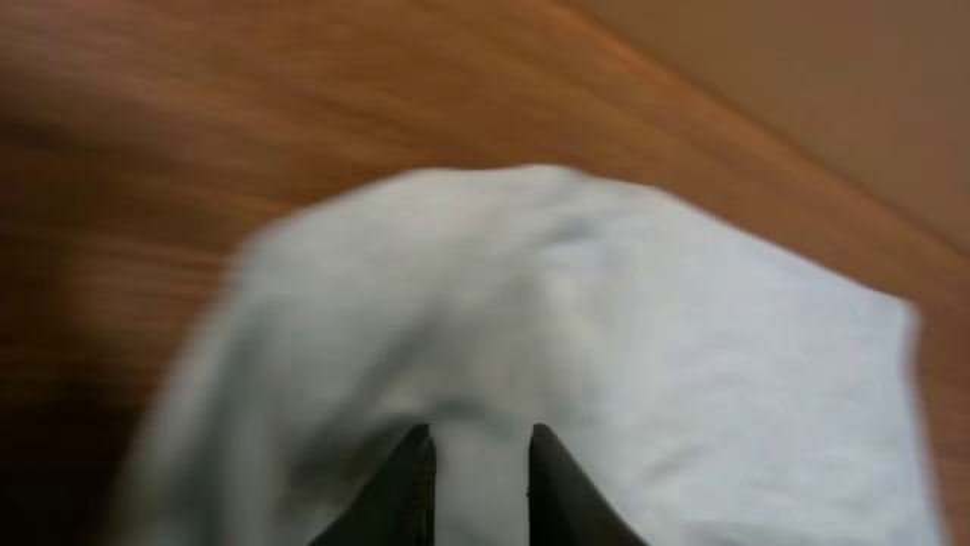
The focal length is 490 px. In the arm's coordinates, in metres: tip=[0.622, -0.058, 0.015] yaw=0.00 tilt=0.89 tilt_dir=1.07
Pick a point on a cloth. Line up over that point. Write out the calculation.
Cloth: pixel (482, 302)
Spot straight below the gripper: (429, 442)
Offset right in the picture ~ 0.013 m
Offset up in the picture ~ 0.035 m
Picture right, in the arm's axes = (cos(yaw), sin(yaw)) = (cos(0.00), sin(0.00)) = (1.000, 0.000)
Picture up, in the arm's axes = (-sin(yaw), cos(yaw)) = (0.000, 1.000)
Move = offset right * picture right + offset up * picture up = 0.013 * (1.000, 0.000) + 0.035 * (0.000, 1.000) = (0.013, 0.035) m
Goal = tip + move = (0.622, -0.058) + (0.013, 0.035) = (0.635, -0.023) m
Distance to move = sqrt(0.013**2 + 0.035**2) = 0.037 m
Lined up before moving (within 0.02 m)? 0.037 >= 0.02, so no
